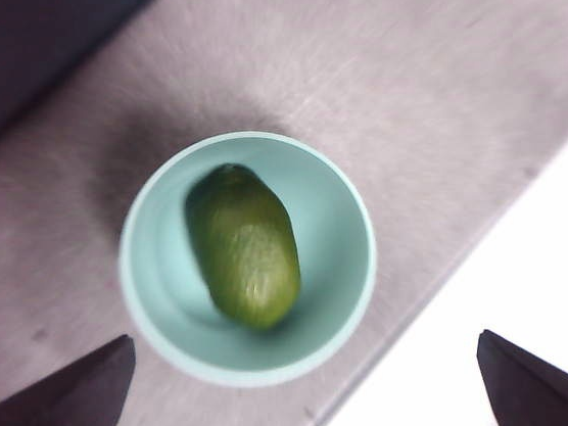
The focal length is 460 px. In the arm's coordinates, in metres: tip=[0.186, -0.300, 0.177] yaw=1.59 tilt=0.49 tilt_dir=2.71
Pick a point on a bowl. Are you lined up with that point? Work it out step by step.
Bowl: pixel (148, 294)
Where the gripper would land: (260, 309)
Error right in the picture ≈ -0.054 m
Error up in the picture ≈ 0.009 m
Picture right, in the arm's axes = (cos(yaw), sin(yaw)) = (cos(1.59), sin(1.59)) = (-0.019, 1.000)
Picture up, in the arm's axes = (-sin(yaw), cos(yaw)) = (-1.000, -0.019)
Move = error right × picture right + error up × picture up = -0.054 × (-0.019, 1.000) + 0.009 × (-1.000, -0.019) = (-0.008, -0.054) m
Goal = tip + move = (0.186, -0.300) + (-0.008, -0.054) = (0.178, -0.354) m
Length of the move = √((-0.008)² + (-0.054)²) = 0.055 m
Lined up (within 0.02 m)? 0.055 ≥ 0.02, so no
